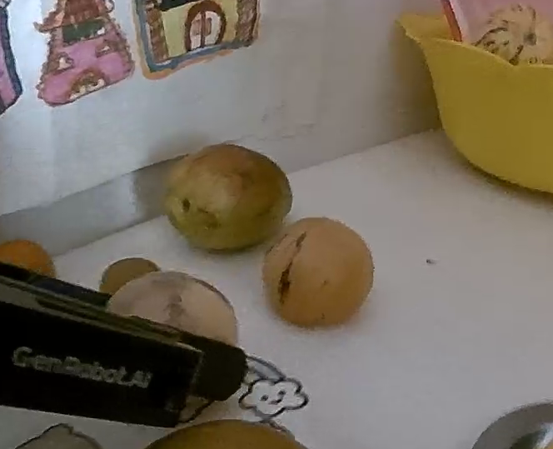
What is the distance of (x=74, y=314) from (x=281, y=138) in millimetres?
285

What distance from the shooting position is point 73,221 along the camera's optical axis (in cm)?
30.9

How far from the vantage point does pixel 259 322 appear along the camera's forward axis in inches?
10.15

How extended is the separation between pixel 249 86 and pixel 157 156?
0.228 ft

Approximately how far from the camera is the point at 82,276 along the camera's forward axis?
29.0 cm

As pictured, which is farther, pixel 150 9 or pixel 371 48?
pixel 371 48

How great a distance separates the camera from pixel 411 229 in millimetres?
334

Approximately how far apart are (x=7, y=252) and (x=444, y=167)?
0.922 feet

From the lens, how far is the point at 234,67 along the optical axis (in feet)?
1.12

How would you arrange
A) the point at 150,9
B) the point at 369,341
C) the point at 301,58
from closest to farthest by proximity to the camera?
the point at 369,341, the point at 150,9, the point at 301,58

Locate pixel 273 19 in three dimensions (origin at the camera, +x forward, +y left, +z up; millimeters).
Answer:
(349, 0, 120)

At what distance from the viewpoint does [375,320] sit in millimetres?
260

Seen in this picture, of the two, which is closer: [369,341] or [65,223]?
[369,341]

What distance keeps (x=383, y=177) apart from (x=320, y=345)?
0.18 metres

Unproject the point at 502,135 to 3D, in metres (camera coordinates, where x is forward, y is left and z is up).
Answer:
(0.353, -0.133, 0.058)

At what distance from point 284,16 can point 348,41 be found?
0.206ft

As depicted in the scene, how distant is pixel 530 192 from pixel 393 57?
0.13m

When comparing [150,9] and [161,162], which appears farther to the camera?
[161,162]

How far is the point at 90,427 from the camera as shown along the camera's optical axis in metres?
0.20

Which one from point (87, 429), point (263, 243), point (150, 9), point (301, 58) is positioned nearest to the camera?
point (87, 429)

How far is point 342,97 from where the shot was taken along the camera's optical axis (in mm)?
414

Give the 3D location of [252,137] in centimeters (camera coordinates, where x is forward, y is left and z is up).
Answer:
(37.0, 1.3, 5.2)

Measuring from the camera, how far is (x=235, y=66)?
342 millimetres
